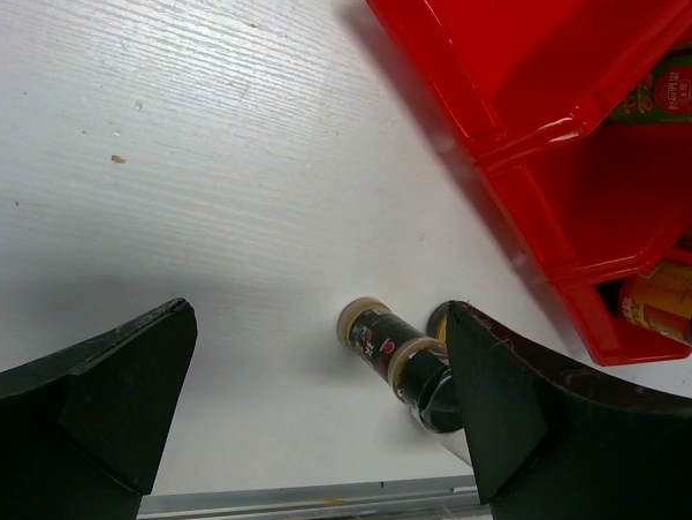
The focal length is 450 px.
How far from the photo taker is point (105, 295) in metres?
0.246

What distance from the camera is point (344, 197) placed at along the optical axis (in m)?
0.292

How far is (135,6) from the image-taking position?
8.55 inches

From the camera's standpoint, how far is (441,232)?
0.331m

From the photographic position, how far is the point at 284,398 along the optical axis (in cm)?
31.2

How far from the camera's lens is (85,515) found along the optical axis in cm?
8.7

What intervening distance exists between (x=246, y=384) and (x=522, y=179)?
223 mm

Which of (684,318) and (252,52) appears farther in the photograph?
(684,318)

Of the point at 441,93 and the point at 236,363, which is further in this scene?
the point at 236,363

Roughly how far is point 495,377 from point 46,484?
0.090m

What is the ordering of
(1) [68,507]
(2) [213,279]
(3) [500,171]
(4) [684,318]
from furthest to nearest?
(4) [684,318], (3) [500,171], (2) [213,279], (1) [68,507]

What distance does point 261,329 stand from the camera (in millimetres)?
291

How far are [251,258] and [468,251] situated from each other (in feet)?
0.546

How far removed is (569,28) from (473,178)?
122 millimetres

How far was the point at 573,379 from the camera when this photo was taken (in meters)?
0.081

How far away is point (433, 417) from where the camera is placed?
8.95 inches

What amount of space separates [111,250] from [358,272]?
0.154 metres

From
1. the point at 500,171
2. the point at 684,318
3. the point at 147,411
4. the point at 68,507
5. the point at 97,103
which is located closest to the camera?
the point at 68,507

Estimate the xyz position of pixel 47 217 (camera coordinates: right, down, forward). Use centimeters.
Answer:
(-15.2, -2.2, 22.5)

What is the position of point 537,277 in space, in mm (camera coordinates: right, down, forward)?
(162, 15, 386)

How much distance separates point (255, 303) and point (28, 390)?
212mm

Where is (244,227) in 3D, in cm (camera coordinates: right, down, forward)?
(-6.1, -1.9, 26.9)
